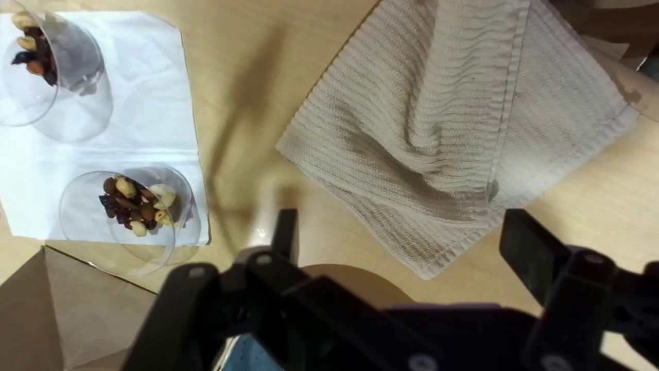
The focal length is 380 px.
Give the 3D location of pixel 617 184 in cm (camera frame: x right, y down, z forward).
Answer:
(22.9, -0.2, 30.3)

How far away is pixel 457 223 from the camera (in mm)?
281

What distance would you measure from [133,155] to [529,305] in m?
0.384

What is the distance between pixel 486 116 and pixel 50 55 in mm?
331

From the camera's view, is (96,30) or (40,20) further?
(96,30)

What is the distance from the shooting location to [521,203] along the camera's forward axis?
313 mm

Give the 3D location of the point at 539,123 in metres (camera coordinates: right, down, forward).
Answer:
(0.158, -0.047, 0.287)

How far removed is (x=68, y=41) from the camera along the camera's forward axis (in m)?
0.262

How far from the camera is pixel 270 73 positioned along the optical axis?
0.300m

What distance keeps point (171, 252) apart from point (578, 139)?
0.355m

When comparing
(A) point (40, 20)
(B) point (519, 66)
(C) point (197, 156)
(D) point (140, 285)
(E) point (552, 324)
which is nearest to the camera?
(E) point (552, 324)

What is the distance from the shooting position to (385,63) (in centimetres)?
26.3

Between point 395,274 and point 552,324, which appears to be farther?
point 395,274

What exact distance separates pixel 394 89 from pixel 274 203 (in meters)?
0.146

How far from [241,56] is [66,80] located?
0.124m

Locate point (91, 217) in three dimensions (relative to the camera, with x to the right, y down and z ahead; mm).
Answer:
(-229, 30, 360)

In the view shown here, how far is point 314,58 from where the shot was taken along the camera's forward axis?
0.293 m

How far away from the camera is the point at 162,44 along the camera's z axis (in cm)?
30.1

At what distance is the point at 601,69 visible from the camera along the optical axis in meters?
0.271

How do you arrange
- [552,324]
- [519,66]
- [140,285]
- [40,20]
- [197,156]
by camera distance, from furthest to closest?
[140,285]
[197,156]
[519,66]
[40,20]
[552,324]

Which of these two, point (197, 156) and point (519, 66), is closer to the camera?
point (519, 66)

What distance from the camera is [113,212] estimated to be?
12.34 inches

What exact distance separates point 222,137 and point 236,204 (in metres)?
0.062
